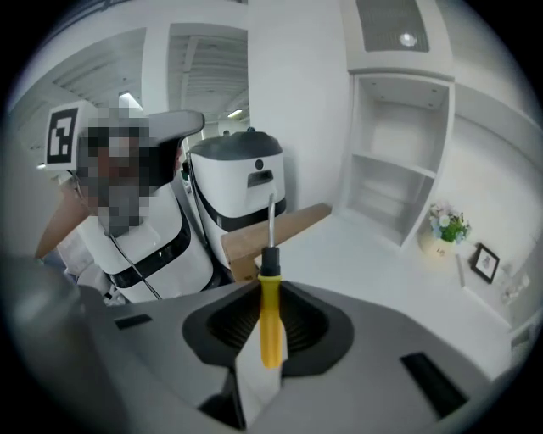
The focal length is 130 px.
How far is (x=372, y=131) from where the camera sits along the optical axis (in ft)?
1.315

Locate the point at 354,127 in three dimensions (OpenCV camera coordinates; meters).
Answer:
(0.247, -0.277, 0.305)

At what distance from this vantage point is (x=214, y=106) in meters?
3.137

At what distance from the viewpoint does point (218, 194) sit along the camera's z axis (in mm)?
599

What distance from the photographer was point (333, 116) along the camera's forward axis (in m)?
0.530

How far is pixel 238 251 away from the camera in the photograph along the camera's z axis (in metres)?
0.462

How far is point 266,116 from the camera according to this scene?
36.32 inches

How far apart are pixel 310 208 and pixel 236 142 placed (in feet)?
1.672

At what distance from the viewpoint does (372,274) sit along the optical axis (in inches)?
10.50

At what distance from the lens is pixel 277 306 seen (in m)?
0.100

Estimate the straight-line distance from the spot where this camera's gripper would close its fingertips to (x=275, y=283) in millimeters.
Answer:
10

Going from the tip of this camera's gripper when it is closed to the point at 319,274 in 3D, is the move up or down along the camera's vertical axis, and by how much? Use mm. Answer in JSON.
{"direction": "down", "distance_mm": 84}

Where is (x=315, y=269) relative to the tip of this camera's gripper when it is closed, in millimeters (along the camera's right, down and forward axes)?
(111, 77, 192)

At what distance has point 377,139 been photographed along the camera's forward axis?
41.6 cm

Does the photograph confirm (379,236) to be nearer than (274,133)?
Yes

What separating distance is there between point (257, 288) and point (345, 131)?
29.34 inches

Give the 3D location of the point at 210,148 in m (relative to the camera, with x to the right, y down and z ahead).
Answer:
(-0.289, -0.321, 0.515)

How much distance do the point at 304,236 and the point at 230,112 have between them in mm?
5524

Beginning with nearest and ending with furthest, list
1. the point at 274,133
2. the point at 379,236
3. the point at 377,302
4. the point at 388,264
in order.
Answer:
the point at 377,302, the point at 388,264, the point at 379,236, the point at 274,133

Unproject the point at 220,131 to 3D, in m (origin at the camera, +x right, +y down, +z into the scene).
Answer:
(-2.415, -3.918, 4.922)

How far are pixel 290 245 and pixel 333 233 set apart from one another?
0.159 m

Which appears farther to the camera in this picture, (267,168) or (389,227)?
(267,168)

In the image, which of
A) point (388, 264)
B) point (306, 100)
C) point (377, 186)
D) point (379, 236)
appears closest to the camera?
point (388, 264)

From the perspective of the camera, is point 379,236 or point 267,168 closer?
point 379,236

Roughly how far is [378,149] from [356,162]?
0.204 metres

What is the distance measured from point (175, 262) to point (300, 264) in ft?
2.090

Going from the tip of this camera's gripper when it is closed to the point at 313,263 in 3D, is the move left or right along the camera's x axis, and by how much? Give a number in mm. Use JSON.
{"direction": "right", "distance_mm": 111}
